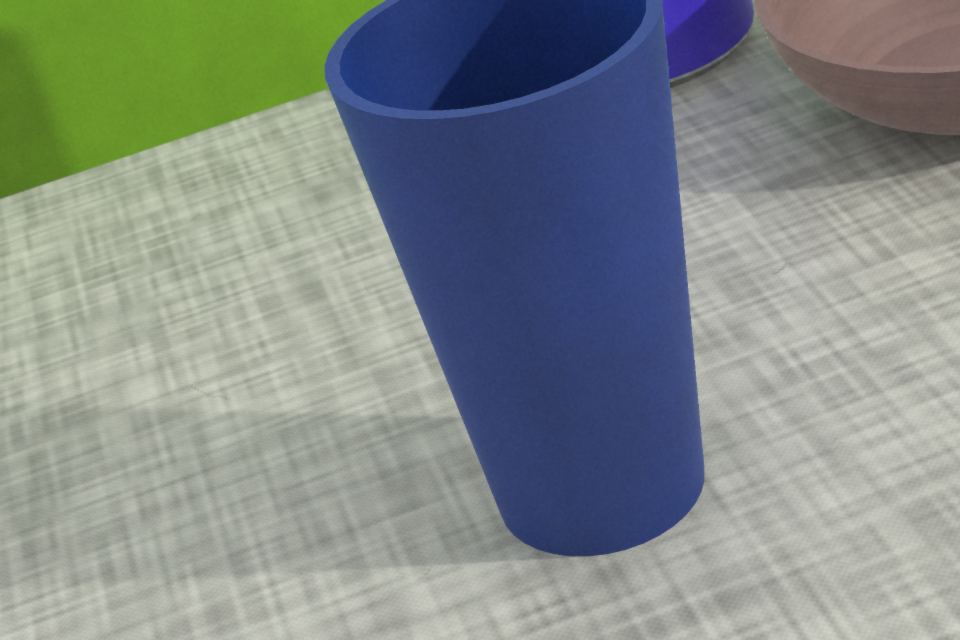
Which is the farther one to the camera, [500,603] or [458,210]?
[500,603]

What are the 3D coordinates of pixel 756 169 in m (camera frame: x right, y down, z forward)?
(0.075, -0.041, 0.541)

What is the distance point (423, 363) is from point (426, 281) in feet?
0.362

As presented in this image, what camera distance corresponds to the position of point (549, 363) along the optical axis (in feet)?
1.284

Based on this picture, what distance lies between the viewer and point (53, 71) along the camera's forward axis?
82.5 centimetres

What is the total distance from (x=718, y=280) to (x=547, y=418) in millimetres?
114

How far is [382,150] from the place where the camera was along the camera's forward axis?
0.371 metres

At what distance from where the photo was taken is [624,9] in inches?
15.59

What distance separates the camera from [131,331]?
54.3cm

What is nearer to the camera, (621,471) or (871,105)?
(621,471)

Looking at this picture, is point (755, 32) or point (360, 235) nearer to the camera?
point (360, 235)

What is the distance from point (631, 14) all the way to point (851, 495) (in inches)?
4.41

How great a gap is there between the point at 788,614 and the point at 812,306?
0.107 metres

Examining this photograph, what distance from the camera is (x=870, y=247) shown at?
498 mm

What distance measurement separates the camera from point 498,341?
0.390m

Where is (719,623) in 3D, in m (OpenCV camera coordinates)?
(0.048, 0.060, 0.399)

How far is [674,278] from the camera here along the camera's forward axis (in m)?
0.399
